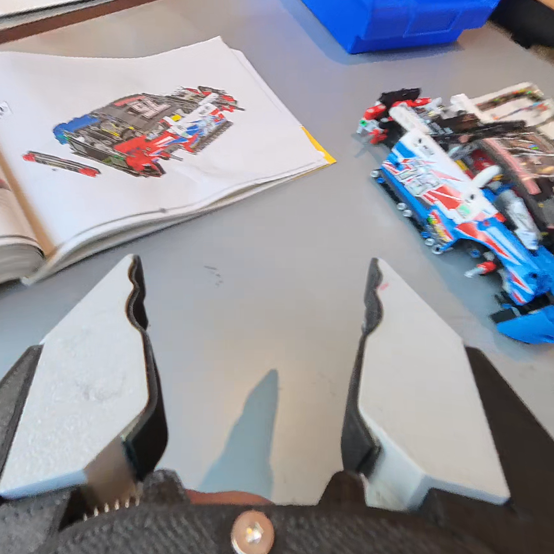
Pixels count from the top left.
I need to know which is nearer the camera, point (209, 376) or point (468, 315).
=> Point (209, 376)
What depth would a depth sensor at the camera report for point (60, 416)?
=> 67 mm
Estimate depth: point (405, 343).
=> 90 mm
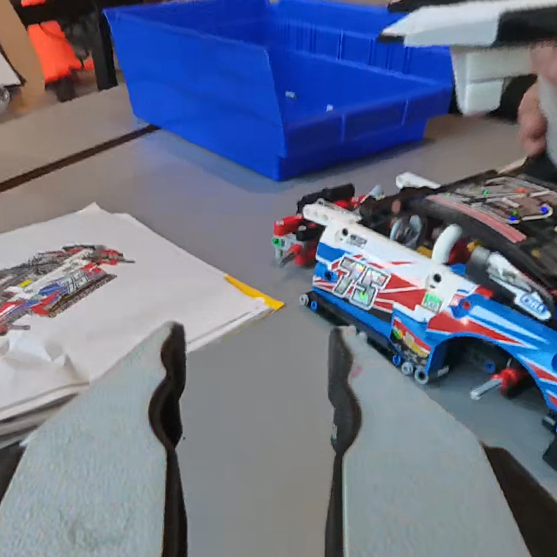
I need to know which is nearer the camera, point (175, 337) or point (476, 42).
=> Point (175, 337)
What depth would a depth sensor at the camera report for point (411, 272)?
=> 281 mm
Estimate depth: point (379, 381).
=> 108 mm
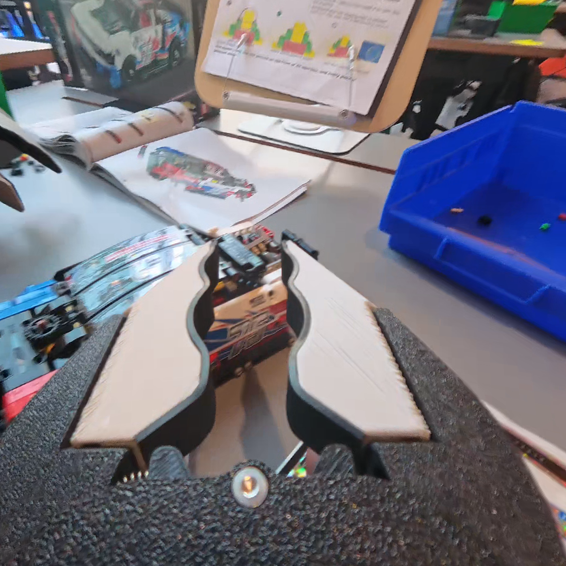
I need to know which is nearer the camera, point (322, 502) or point (221, 23).
=> Point (322, 502)
What depth would a depth sensor at the camera report for point (131, 455)?
=> 59 mm
Estimate depth: point (92, 69).
=> 713 mm
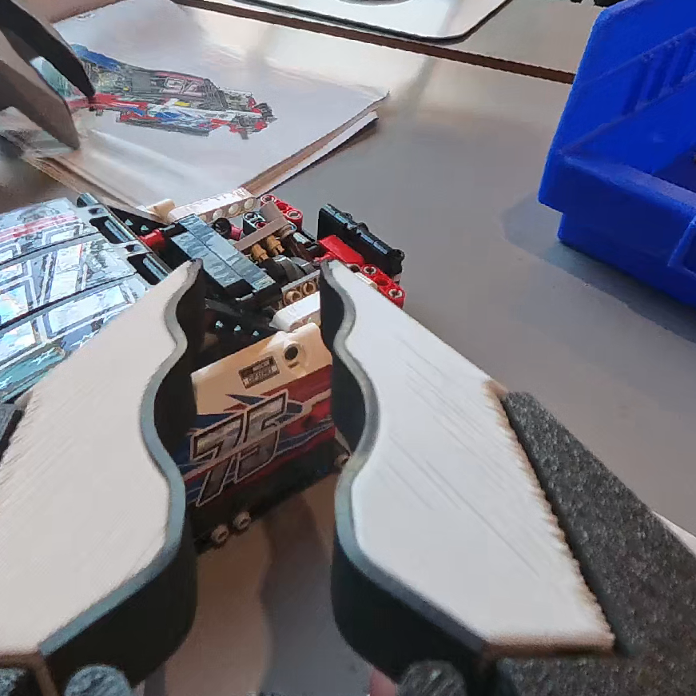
I need to know which is nearer the camera, point (58, 387) or point (334, 45).
=> Point (58, 387)
What depth would a depth sensor at the camera report for point (509, 629)?
=> 68 mm
Estimate depth: point (105, 572).
=> 67 mm
